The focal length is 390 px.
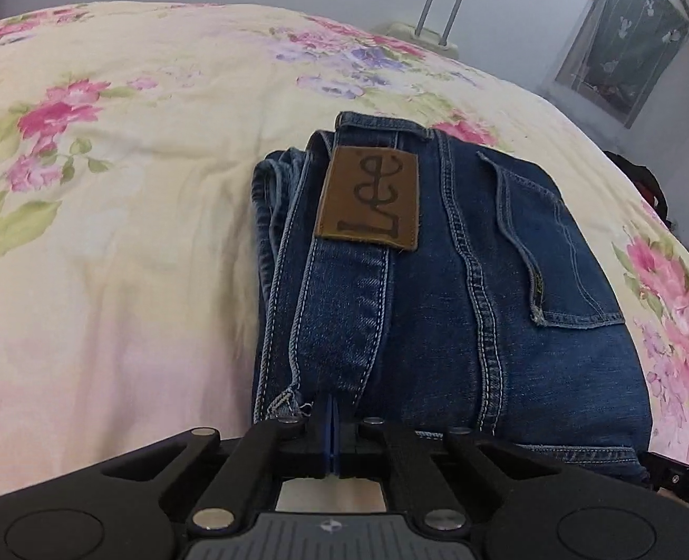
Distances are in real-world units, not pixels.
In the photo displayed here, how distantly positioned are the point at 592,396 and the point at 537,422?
45 millimetres

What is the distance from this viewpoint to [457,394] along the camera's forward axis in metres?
0.16

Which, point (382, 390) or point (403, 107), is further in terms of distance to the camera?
point (403, 107)

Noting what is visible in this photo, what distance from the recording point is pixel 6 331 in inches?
5.41

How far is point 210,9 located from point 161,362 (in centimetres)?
79.5

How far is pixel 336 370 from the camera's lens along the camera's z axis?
0.15 m

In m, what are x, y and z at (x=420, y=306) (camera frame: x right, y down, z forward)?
(0.036, 0.012, 0.182)

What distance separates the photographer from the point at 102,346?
15.4 cm

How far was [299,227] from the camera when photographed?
203 mm

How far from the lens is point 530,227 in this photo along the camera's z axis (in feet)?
0.81

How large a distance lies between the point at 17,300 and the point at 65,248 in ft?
0.14

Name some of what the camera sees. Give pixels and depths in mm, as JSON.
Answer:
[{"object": "floral bedspread", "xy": [81, 254], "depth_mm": 183}, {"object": "wall hanging", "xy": [619, 65], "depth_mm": 1845}, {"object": "cream suitcase", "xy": [426, 38], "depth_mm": 1635}]

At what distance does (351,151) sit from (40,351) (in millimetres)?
208

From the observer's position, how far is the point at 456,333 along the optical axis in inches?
6.89

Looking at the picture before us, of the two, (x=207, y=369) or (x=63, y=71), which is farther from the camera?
(x=63, y=71)

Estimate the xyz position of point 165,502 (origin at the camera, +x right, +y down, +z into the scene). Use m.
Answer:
(-0.034, 0.042, 0.061)

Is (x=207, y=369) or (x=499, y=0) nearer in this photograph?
(x=207, y=369)

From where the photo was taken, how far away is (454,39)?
1.75m
